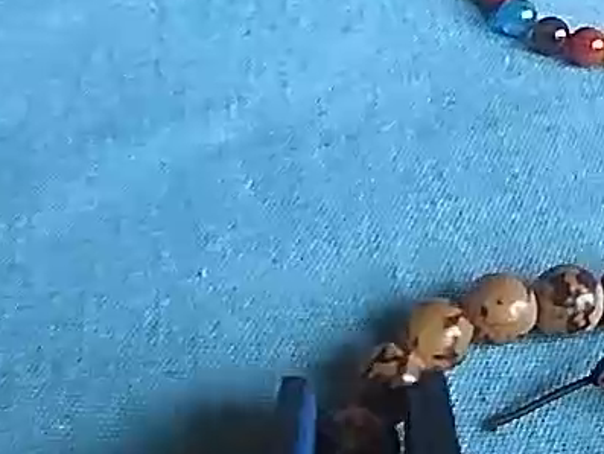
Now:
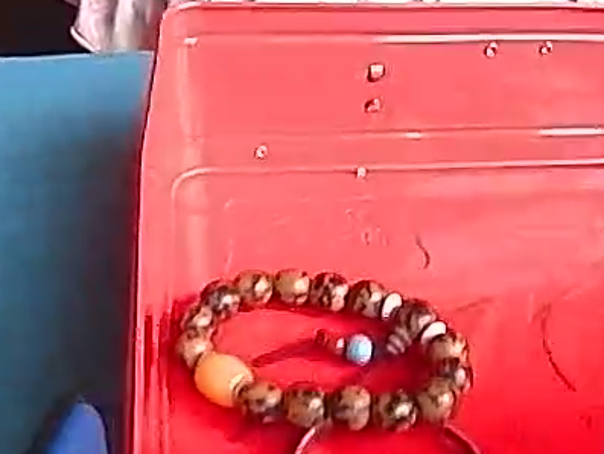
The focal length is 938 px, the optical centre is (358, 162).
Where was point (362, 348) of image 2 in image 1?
out of view
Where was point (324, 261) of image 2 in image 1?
out of view
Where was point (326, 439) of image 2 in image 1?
out of view
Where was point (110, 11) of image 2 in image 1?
out of view
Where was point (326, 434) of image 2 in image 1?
out of view
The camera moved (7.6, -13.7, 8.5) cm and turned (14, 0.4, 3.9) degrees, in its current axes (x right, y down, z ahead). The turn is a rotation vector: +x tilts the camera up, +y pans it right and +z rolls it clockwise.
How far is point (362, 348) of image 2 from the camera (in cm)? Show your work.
Match in image 1: out of view, so can't triangulate
Depth by eye: about 25.9 cm
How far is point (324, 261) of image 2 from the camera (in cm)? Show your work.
Match in image 1: out of view, so can't triangulate
Depth by eye: about 30.3 cm
